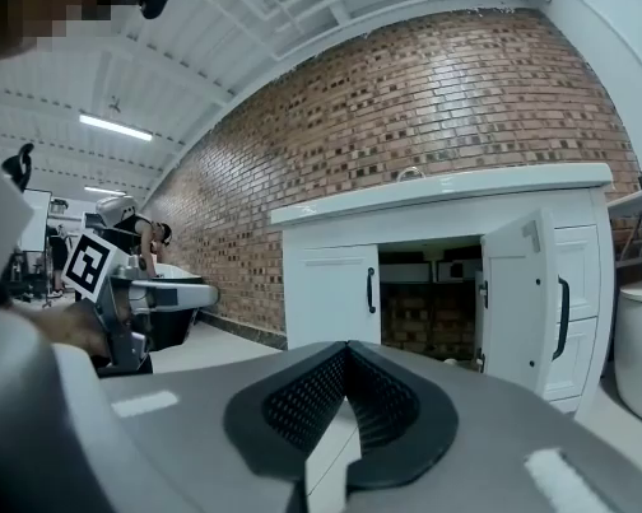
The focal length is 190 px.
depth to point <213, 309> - 206.0cm.
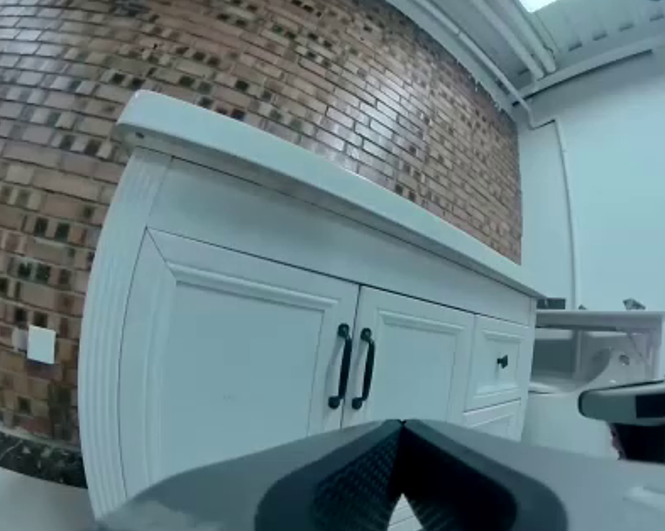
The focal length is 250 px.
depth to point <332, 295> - 36.7cm.
